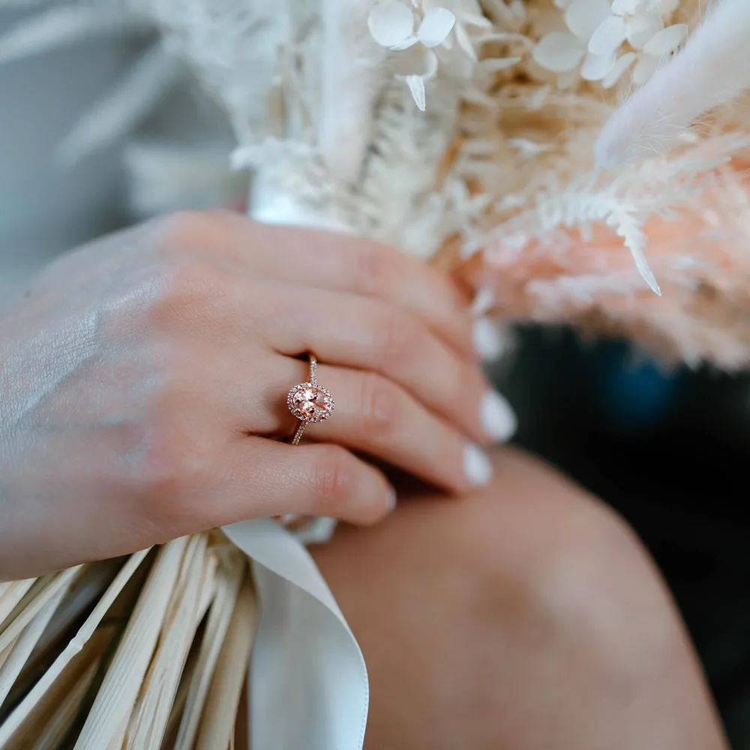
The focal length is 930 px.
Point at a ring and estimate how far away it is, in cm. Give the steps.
Position in the image: (309, 402)
Endpoints: (297, 444), (314, 355)
Size in the image = √((314 - 297)² + (444 - 355)²) = 91 px
Physical size ≈ 1.8 cm
Depth = focal length × physical size / size in the image = 930 × 1.8 / 91 = 18.4 cm
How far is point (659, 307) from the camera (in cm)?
21.1
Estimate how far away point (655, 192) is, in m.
0.18
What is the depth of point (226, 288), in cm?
18.7
